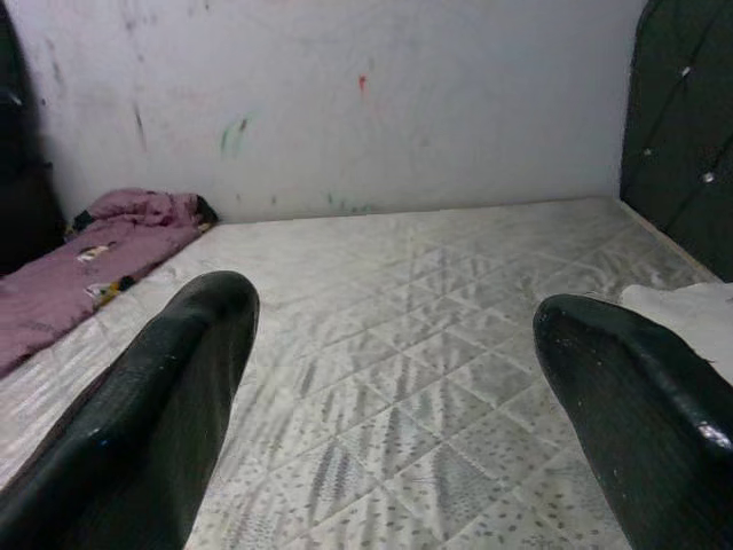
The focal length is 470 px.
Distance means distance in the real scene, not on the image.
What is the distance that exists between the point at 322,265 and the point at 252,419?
0.509 meters

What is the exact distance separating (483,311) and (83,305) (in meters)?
0.862

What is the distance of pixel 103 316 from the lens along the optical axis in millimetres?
1004

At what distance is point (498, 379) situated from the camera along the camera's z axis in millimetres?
666

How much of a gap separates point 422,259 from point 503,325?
1.048 ft

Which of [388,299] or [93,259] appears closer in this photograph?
[388,299]

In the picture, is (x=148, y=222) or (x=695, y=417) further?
(x=148, y=222)

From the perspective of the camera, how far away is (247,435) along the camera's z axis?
62.3 centimetres

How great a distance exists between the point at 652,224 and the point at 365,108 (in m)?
0.784

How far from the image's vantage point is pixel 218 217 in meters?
1.511

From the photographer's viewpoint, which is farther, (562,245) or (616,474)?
(562,245)

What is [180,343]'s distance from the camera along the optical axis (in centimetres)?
7.1

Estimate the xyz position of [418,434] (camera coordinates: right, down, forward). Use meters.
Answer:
(0.064, 0.207, 0.591)

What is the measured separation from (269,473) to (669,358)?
0.570m

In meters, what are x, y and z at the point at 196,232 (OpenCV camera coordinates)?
(-0.519, -0.124, 1.392)

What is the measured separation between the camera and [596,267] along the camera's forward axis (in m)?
0.920

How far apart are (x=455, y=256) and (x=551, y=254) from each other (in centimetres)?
20.6

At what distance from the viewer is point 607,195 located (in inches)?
49.33

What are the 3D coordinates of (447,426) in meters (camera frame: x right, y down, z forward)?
(0.102, 0.199, 0.598)

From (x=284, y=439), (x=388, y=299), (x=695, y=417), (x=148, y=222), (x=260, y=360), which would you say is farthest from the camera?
(x=148, y=222)

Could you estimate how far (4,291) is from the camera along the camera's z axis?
1.154 metres

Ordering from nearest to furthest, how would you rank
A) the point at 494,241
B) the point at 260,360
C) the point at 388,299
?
1. the point at 260,360
2. the point at 388,299
3. the point at 494,241

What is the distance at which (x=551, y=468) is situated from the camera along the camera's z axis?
52.3 cm
